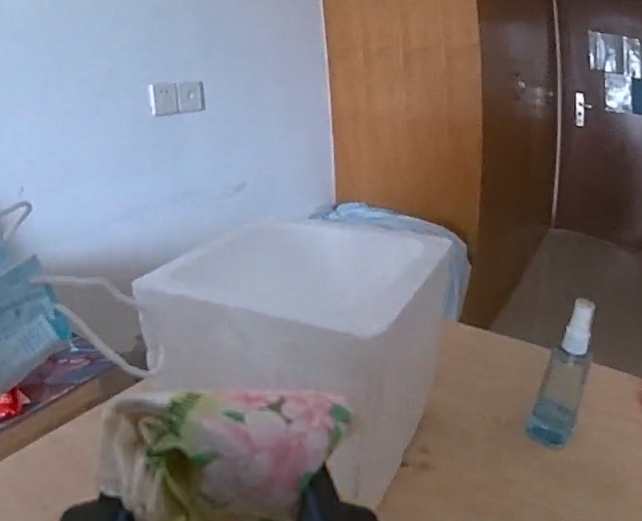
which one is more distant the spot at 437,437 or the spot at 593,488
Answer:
the spot at 437,437
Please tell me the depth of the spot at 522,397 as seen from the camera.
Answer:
451 mm
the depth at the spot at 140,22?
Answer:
1097 mm
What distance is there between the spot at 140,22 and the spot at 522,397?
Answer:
1170 mm
